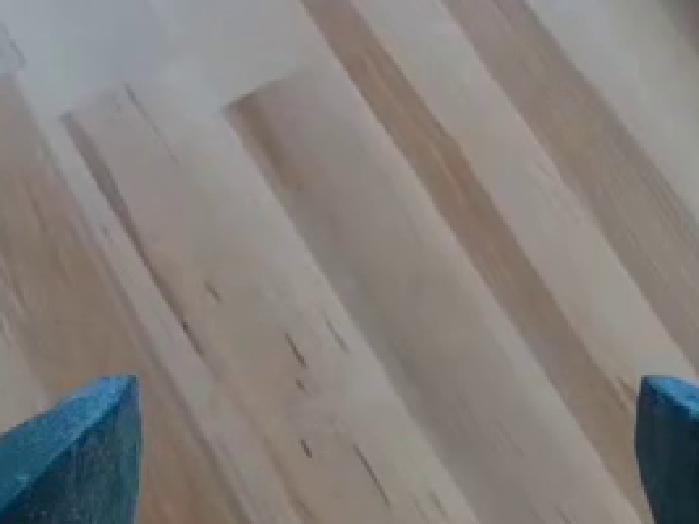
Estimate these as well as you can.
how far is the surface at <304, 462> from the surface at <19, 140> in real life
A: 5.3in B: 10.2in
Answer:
A
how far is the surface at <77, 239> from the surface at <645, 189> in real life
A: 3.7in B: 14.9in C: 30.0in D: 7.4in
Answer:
D
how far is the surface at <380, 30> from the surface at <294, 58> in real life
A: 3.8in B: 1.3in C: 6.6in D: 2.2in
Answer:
B
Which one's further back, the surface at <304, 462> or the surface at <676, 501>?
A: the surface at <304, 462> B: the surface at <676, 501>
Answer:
A
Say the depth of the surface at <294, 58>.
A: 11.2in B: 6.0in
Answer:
A
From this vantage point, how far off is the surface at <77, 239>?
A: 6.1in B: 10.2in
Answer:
B
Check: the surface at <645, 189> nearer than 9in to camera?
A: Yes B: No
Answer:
B
